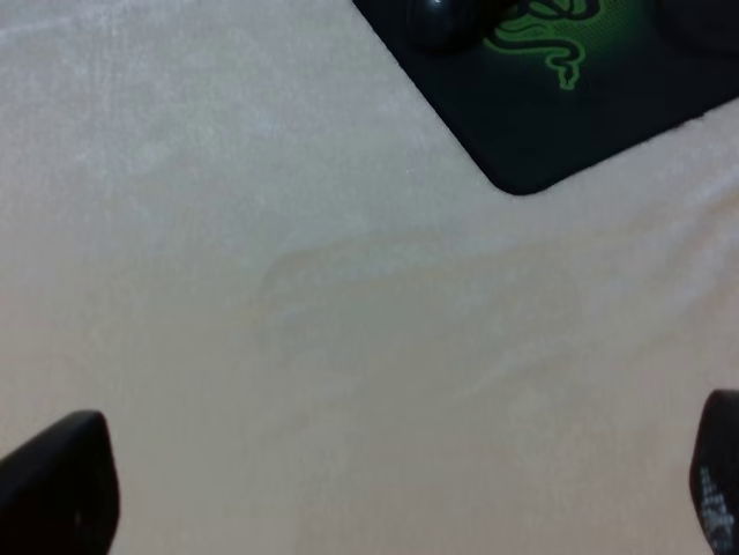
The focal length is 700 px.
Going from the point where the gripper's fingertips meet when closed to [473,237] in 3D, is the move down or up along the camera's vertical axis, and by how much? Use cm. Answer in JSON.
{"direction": "up", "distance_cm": 5.5}

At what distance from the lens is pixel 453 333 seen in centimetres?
37.4

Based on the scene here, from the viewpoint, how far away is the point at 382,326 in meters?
0.376

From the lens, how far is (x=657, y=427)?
13.69 inches

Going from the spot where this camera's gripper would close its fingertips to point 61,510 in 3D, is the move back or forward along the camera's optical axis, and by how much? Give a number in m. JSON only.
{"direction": "back", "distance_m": 0.028}

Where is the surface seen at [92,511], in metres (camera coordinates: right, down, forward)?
(-0.043, 0.035, 0.107)

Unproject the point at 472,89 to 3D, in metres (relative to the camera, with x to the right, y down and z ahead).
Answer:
(0.063, -0.125, 0.457)

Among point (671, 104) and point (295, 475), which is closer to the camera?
point (295, 475)

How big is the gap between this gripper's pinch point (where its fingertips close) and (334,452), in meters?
0.227

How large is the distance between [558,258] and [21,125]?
34.3cm

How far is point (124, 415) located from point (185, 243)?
0.103 meters

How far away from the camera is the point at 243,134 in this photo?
44.4cm

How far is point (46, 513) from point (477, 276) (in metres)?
0.316

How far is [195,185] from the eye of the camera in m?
0.424

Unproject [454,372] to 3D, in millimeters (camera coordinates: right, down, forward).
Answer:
(40, 47, 363)

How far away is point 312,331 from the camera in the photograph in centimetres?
37.5

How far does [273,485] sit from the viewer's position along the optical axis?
1.103 ft

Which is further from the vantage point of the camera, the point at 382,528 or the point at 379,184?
the point at 379,184

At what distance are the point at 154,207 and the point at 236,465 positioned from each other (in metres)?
0.165

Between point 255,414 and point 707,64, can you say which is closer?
point 255,414

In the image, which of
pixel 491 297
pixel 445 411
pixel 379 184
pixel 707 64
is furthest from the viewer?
pixel 707 64

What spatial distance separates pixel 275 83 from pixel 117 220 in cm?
13.8

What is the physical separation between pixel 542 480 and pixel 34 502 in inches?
11.17

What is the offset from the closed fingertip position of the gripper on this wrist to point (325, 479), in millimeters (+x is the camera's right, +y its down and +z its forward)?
(-28, 65, 213)

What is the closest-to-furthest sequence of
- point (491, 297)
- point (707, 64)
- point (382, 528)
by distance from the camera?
point (382, 528)
point (491, 297)
point (707, 64)

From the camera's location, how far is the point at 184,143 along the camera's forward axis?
44.0 centimetres

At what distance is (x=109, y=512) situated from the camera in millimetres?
114
